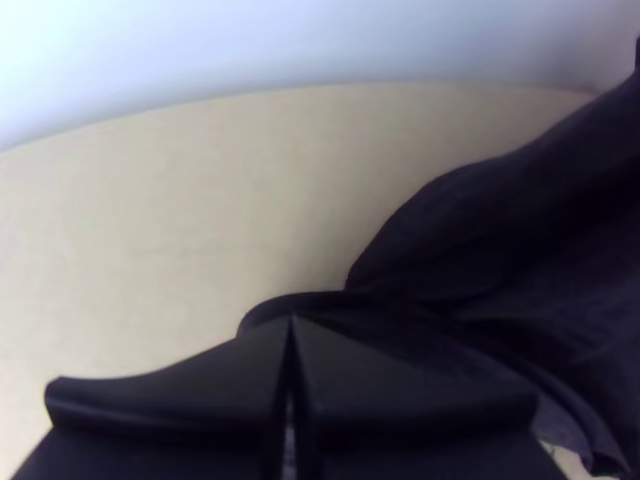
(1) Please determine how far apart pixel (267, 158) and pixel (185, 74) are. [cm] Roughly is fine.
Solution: Estimated: 20 centimeters.
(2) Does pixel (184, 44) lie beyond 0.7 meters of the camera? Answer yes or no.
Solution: no
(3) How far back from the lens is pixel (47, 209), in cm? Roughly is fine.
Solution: Around 21 centimeters.
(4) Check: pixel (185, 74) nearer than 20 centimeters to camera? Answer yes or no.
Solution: no
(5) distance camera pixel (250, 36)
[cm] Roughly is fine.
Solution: 34 centimeters from the camera.
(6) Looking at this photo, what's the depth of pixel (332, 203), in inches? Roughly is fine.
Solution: It's 9 inches away.
